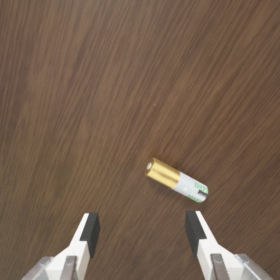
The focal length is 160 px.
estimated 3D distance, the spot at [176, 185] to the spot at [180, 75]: 11.0 centimetres.
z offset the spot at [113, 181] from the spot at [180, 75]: 4.0 centimetres.
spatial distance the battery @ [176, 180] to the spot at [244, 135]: 8.8 centimetres.
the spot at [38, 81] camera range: 15.5 centimetres.
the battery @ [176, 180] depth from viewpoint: 17.2 centimetres.
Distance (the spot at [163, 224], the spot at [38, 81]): 22.1 centimetres.
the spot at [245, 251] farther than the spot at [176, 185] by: 6.6 centimetres.
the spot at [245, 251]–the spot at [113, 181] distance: 21.8 centimetres.
